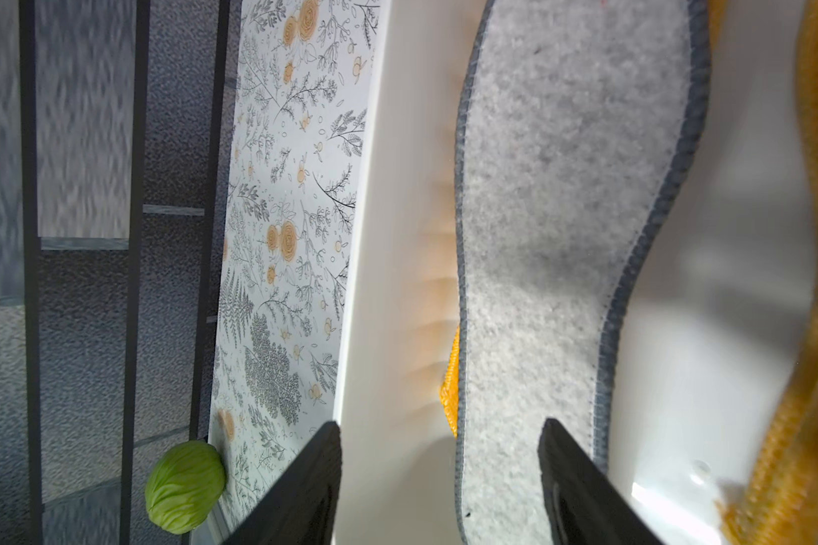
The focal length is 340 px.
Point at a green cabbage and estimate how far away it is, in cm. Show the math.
Location: (184, 484)
Edge pixels: (154, 466), (215, 504)
Size in pixels = sqrt((215 - 154)**2 + (504 - 466)**2) = 72 px
True size ~ 9.2 cm
Depth = focal length * true size / size in pixels = 340 * 9.2 / 72 = 43.4 cm
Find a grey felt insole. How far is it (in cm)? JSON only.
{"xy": [565, 205], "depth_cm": 11.5}
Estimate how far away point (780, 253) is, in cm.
10.2
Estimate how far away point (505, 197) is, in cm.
12.9
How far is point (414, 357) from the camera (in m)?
0.166
